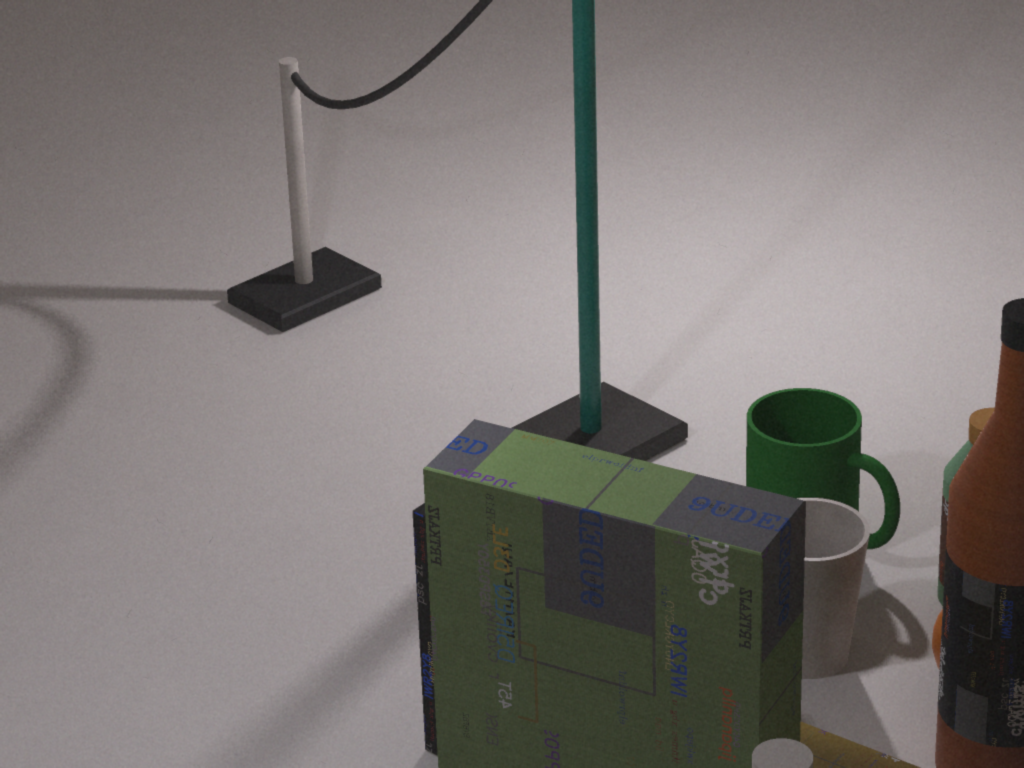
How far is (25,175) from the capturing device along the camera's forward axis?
245.8cm

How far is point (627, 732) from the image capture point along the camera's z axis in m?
1.534

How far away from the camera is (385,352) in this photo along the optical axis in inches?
85.93

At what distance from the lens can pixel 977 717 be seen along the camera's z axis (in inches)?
66.22

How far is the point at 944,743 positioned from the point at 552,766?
0.884ft

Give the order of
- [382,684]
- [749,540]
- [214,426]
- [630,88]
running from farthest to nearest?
[630,88] → [214,426] → [382,684] → [749,540]

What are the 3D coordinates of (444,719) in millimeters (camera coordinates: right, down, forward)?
(-36, 180, 1593)

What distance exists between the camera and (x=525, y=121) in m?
2.521

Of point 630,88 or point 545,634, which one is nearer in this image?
point 545,634

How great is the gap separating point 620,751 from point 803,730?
0.150 m

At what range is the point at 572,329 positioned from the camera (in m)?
2.205

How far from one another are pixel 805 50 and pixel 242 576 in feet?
3.037

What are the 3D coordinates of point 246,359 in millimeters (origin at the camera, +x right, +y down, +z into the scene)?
(-195, -18, 2180)

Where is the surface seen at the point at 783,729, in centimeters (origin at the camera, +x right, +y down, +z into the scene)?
(13.9, 17.7, 152.5)

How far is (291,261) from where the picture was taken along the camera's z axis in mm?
2279

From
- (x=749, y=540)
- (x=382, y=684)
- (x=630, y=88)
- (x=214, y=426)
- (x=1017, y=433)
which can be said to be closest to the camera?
(x=749, y=540)

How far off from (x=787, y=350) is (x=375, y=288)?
32.2 centimetres

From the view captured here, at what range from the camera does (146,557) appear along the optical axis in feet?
6.412

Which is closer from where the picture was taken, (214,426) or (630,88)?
(214,426)

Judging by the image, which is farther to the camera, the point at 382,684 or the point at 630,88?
the point at 630,88

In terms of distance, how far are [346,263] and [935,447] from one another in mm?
495

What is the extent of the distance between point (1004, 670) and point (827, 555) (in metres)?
0.196

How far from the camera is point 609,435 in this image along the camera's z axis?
6.701ft
